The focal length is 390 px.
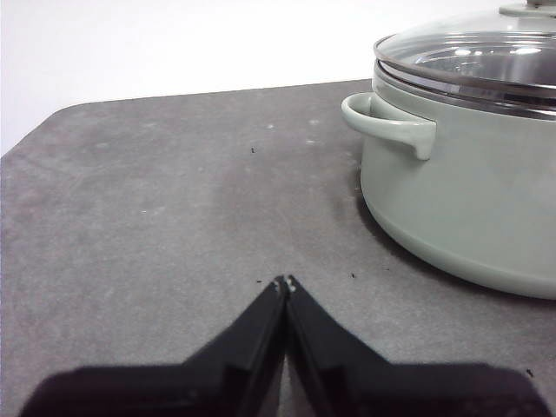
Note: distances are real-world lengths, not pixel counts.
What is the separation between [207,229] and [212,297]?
8.9 centimetres

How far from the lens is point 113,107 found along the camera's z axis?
2.324 feet

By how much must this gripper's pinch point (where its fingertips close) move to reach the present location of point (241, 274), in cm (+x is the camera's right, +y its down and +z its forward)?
(-3.3, 2.5, 17.9)

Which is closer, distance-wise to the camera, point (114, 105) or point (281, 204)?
point (281, 204)

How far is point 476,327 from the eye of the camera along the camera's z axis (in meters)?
0.254

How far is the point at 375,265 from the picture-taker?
0.311 meters

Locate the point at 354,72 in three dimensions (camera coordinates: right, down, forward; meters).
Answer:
(0.135, -0.265, 0.767)

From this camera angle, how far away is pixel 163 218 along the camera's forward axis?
38.7 centimetres

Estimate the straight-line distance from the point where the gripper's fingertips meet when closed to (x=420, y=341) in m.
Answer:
0.155

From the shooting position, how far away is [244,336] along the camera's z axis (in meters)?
0.089

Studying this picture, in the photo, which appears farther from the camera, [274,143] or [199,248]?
[274,143]

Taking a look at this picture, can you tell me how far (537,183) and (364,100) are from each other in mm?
125

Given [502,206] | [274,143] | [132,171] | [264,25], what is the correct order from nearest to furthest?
[502,206] < [132,171] < [274,143] < [264,25]

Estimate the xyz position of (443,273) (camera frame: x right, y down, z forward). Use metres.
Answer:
(0.120, 0.048, 0.298)

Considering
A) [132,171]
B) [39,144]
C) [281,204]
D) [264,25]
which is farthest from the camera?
[264,25]

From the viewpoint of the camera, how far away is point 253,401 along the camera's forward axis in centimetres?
7.7

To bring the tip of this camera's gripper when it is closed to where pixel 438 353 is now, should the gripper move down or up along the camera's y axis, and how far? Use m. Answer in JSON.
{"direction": "down", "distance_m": 0.061}

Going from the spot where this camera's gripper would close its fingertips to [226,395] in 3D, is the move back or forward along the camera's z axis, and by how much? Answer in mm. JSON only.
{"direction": "back", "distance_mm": 79}

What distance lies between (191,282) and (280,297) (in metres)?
0.211

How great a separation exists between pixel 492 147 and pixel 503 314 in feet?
0.385

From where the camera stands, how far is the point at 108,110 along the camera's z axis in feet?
2.266

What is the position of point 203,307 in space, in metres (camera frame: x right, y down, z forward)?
(-0.058, 0.071, 0.285)

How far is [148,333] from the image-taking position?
268 millimetres

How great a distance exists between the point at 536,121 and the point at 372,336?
0.155m

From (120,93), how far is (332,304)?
0.636 m

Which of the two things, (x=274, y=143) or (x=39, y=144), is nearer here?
(x=274, y=143)

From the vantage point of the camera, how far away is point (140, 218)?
0.389 m
